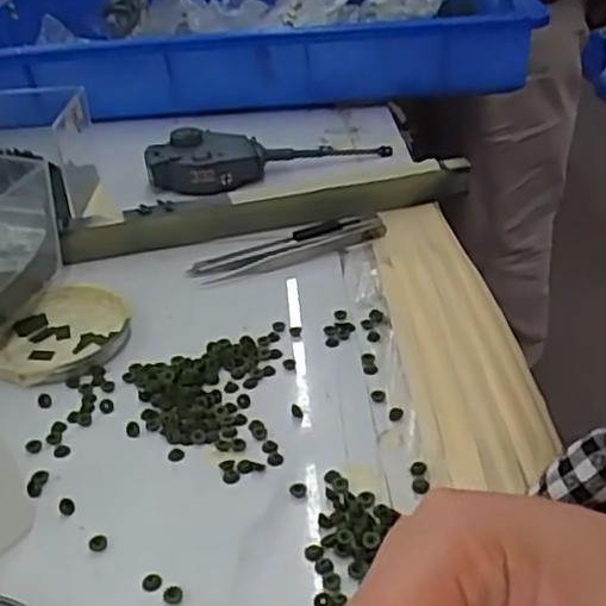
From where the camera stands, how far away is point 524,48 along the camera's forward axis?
0.680 metres

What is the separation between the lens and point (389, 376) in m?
0.387

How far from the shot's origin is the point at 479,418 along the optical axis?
349 millimetres

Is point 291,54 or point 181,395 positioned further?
point 291,54

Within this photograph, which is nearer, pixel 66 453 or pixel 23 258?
pixel 66 453

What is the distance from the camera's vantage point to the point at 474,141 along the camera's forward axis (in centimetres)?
108.8

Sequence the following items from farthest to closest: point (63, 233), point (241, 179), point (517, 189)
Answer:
point (517, 189) → point (241, 179) → point (63, 233)

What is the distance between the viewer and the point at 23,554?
0.309 meters

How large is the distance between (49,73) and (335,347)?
43.1cm

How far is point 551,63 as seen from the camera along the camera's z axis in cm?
107.2

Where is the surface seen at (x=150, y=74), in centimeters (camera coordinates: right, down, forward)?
(-13.2, -19.8, 67.5)

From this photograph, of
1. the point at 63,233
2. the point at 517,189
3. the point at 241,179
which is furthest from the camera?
the point at 517,189

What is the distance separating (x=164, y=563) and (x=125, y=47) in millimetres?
489

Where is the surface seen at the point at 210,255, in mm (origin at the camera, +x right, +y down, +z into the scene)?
(-60, -31, 501)

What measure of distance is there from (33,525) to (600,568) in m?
0.238

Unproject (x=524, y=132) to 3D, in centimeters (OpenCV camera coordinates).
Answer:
(32.3, -24.8, 112.4)

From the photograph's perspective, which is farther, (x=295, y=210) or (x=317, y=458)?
(x=295, y=210)

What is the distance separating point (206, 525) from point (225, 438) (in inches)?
1.86

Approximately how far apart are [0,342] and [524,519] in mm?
335

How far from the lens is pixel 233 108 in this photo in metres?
0.735

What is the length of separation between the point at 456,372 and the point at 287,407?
86 millimetres

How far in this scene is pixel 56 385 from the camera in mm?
397

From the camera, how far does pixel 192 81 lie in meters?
0.690
